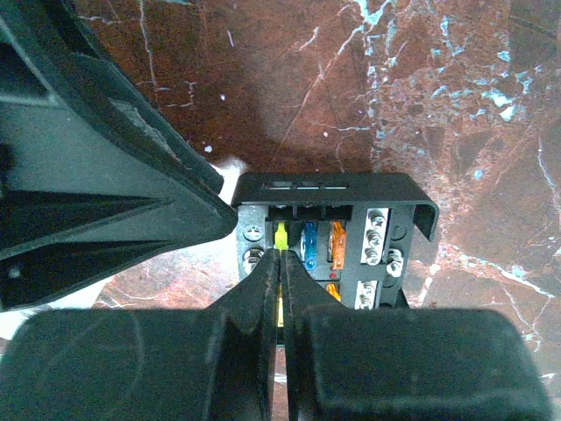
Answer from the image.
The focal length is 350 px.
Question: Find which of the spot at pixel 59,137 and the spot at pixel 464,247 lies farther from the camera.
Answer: The spot at pixel 464,247.

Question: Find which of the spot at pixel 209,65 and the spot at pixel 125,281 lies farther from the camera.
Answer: The spot at pixel 125,281.

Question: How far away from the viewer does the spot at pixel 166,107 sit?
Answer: 15.1 centimeters.

